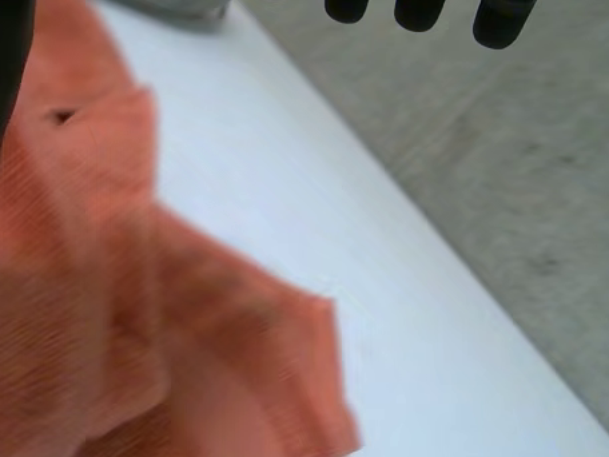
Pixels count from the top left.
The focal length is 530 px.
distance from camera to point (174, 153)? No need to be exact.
It's 0.37 m away.
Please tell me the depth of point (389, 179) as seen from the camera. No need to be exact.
Depth: 0.72 m.
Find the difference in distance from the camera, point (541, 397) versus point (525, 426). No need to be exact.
0.08 m behind.
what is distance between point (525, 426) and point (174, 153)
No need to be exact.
0.37 m or so.
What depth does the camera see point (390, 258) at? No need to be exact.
That's 0.52 m.
